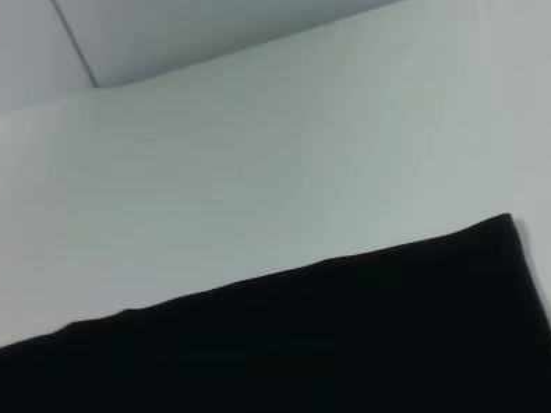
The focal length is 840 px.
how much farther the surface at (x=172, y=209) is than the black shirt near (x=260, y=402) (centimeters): 18.5
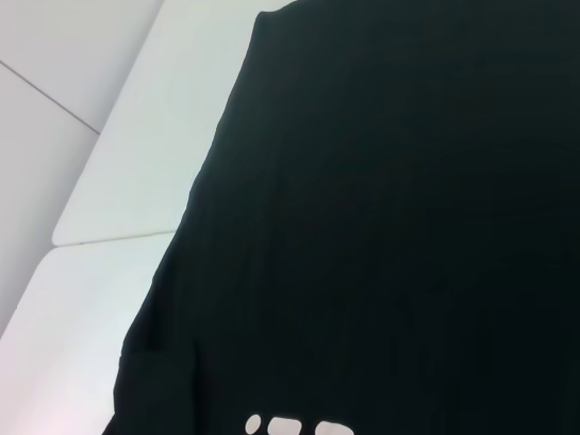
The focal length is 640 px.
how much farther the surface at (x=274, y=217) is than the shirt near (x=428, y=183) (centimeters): 8.6
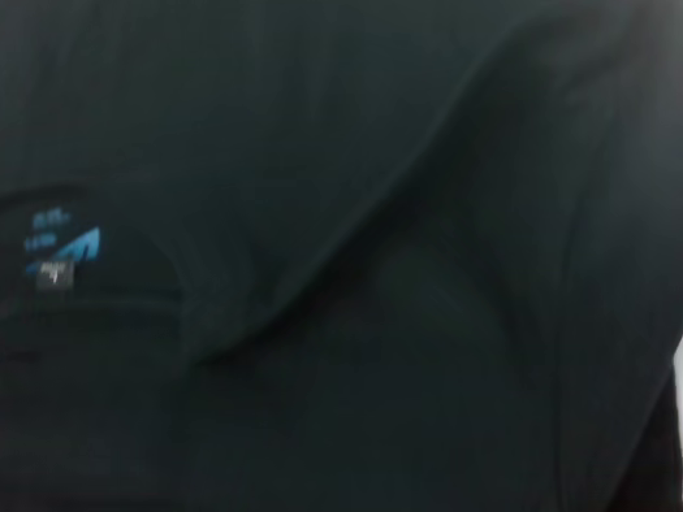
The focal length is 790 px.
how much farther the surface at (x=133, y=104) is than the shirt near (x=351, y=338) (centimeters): 9.6
